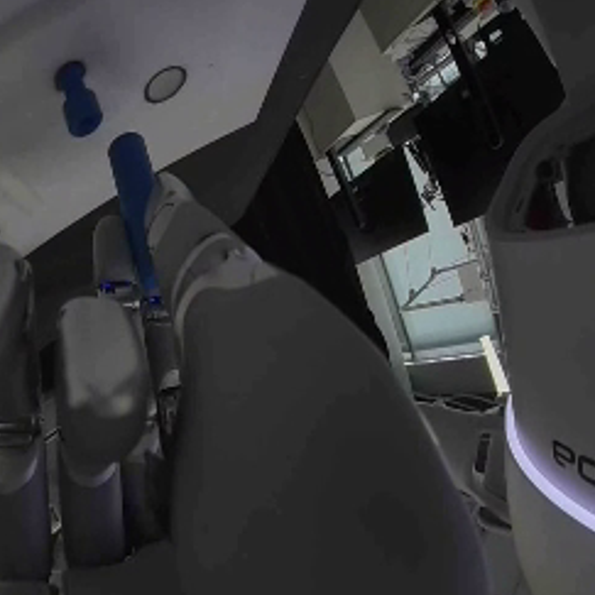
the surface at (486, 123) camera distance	0.835 meters
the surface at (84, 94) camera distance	0.091 meters
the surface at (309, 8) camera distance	0.167 meters
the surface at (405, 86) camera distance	1.466 meters
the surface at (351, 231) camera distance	1.668 meters
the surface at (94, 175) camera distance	0.170 meters
